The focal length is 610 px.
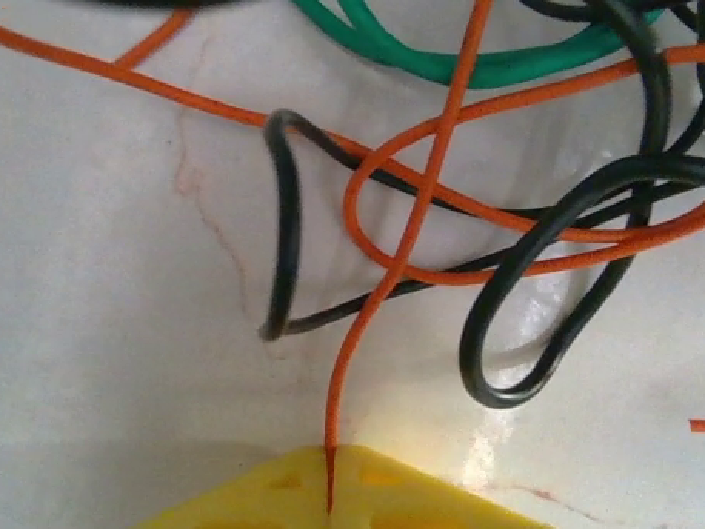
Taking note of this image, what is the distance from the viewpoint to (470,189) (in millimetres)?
90

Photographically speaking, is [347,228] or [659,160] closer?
[659,160]

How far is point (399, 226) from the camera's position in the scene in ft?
0.293

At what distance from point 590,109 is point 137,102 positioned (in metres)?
0.065

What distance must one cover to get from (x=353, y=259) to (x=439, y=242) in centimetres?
1.3

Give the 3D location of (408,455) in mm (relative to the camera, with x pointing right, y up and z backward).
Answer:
(9, -30, -96)

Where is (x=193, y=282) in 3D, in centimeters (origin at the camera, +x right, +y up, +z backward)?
(-2.3, -0.3, -8.6)

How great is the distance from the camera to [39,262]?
82mm

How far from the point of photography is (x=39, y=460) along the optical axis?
0.283 feet

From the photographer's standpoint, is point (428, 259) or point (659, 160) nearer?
point (659, 160)

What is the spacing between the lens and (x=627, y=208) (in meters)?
0.084

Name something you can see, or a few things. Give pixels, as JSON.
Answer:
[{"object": "orange wire", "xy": [333, 409]}]

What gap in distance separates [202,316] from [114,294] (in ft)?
0.042

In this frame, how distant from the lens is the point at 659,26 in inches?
3.55

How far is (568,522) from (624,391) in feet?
0.078

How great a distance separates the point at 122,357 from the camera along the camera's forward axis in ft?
0.282

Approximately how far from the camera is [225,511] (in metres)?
0.072
